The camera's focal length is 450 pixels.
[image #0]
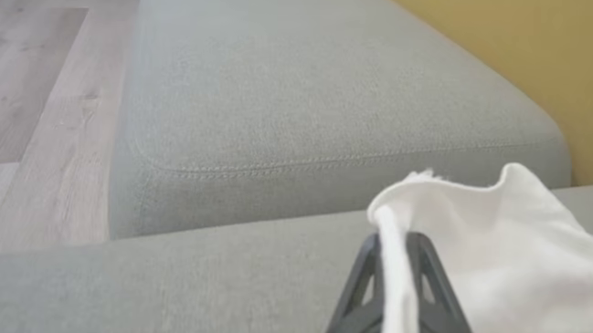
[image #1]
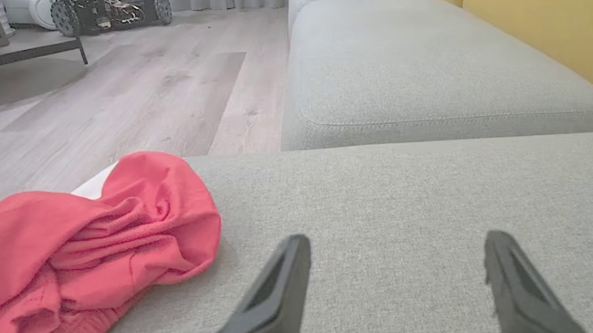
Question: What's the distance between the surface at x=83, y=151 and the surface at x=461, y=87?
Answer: 121.8cm

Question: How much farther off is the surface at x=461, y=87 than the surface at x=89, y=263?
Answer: 39.4cm

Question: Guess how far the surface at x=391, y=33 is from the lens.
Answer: 100.8cm

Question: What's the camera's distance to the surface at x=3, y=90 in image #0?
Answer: 140.4cm

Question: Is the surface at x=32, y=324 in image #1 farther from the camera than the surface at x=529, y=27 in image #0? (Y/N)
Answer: N

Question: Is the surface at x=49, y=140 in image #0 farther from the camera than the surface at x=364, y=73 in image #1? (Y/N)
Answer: Y

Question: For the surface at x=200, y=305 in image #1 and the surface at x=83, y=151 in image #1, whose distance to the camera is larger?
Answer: the surface at x=83, y=151 in image #1

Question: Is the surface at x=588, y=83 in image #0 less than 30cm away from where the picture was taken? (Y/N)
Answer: N

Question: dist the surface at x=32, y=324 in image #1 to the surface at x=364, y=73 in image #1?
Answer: 62.8cm

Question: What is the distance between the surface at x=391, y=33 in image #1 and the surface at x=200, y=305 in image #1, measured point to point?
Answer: 85.2cm

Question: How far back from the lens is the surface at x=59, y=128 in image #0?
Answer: 122.2cm

